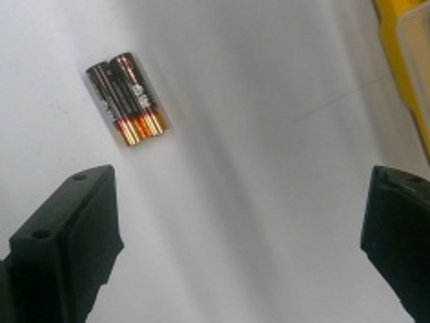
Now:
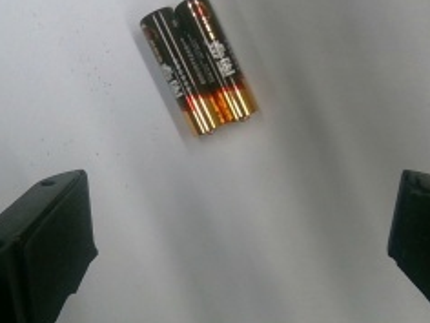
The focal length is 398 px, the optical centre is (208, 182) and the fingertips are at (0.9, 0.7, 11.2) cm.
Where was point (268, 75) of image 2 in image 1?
[178, 103]
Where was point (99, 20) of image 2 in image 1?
[58, 69]
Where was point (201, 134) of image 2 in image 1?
[130, 145]
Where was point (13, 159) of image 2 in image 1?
[1, 164]
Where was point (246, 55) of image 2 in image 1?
[161, 90]
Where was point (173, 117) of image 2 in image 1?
[112, 133]
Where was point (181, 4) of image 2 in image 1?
[113, 60]
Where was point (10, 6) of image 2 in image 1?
out of view
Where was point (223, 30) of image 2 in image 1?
[142, 75]
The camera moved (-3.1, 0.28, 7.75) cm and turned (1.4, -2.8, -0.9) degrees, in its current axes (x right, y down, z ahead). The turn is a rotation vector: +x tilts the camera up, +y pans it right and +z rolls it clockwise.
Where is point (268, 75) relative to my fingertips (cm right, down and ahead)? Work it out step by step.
Same point in image 1: (178, 103)
Lens distortion: small
Without the rotation = (178, 103) rotated by (-1.4, 2.8, 0.9) degrees = (199, 113)
Disparity in x = 199 − 268 = -69 px
Pixels from centre = 199 − 208 = -9 px
Depth = (focal length × move right − pixels from centre × move ahead) ÷ disparity = (398 × (-3.1) − (-9) × 7.75) ÷ (-69) = (-1233.8 − (-69.75)) ÷ (-69) = -1164.05 ÷ (-69) = 16.9 cm
Right of the camera = (x − centre x) × depth ÷ focal length = (268 − 208) × 16.9 ÷ 398 = 2.5 cm
Down from the camera = (y − centre y) × depth ÷ focal length = (75 − 182) × 16.9 ÷ 398 = -4.5 cm
From the fingertips = (right, down, depth) − fingertips = (2.5, -4.5, 16.9) − (0.9, 0.7, 11.2) = (1.6, -5.2, 5.7) cm
Would closing now pinch that exact spot? no
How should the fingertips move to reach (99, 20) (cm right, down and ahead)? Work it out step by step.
Same point in image 1: (58, 69)
Lens distortion: small
Without the rotation = (58, 69) rotated by (-1.4, 2.8, 0.9) degrees = (82, 79)
Disparity in y = 79 − 20 = 59 px
Pixels from centre = 79 − 182 = -103 px
Depth = (focal length × move down − pixels from centre × move ahead) ÷ disparity = (398 × 0.28 − (-103) × 7.75) ÷ 59 = (111.44 − (-798.25)) ÷ 59 = 909.69 ÷ 59 = 15.4 cm
Right of the camera = (x − centre x) × depth ÷ focal length = (99 − 208) × 15.4 ÷ 398 = -4.2 cm
Down from the camera = (y − centre y) × depth ÷ focal length = (20 − 182) × 15.4 ÷ 398 = -6.3 cm
From the fingertips = (right, down, depth) − fingertips = (-4.2, -6.3, 15.4) − (0.9, 0.7, 11.2) = (-5.1, -7.0, 4.2) cm
Would closing now pinch that exact spot? no
